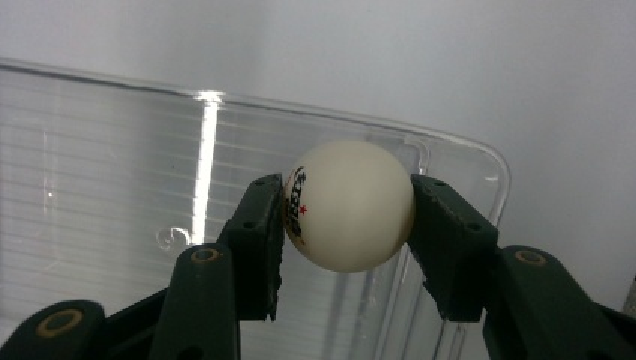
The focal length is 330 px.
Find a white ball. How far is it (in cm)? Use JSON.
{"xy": [350, 201], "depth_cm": 7.4}
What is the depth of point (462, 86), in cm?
15.6
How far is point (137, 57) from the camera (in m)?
0.16
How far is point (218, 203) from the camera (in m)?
0.17
